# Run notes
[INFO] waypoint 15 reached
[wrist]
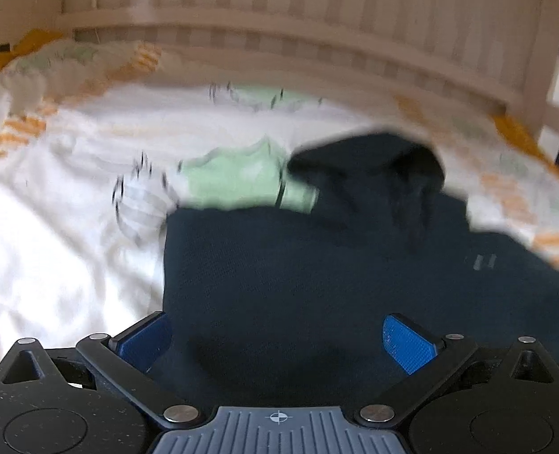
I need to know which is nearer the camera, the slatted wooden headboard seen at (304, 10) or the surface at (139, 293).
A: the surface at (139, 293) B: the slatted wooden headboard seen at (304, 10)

A: the surface at (139, 293)

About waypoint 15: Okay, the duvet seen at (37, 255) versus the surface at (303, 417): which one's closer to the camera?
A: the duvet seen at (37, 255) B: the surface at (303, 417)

B: the surface at (303, 417)

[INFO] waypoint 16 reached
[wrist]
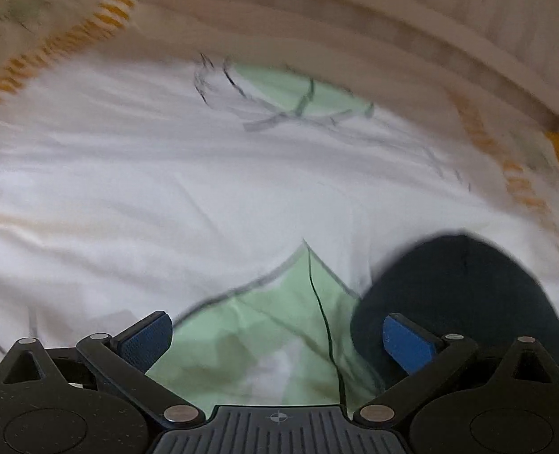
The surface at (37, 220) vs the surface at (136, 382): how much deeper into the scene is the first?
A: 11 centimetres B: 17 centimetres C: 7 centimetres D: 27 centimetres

A: 11 centimetres

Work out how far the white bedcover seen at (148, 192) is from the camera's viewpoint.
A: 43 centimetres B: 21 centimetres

B: 21 centimetres

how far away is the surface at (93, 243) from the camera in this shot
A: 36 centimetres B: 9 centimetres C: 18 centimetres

C: 18 centimetres

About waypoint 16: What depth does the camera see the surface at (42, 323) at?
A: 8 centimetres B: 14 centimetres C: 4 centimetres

B: 14 centimetres

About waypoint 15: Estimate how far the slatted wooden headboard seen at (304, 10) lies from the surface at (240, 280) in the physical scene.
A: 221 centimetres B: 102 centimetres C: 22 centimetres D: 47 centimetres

B: 102 centimetres

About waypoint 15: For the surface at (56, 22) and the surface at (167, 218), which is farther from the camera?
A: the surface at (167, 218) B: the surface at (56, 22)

B: the surface at (56, 22)

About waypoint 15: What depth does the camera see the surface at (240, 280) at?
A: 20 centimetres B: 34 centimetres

A: 20 centimetres

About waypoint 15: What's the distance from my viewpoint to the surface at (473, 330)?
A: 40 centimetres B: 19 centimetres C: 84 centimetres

B: 19 centimetres

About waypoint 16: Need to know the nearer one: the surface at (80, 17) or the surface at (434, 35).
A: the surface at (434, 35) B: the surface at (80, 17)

B: the surface at (80, 17)

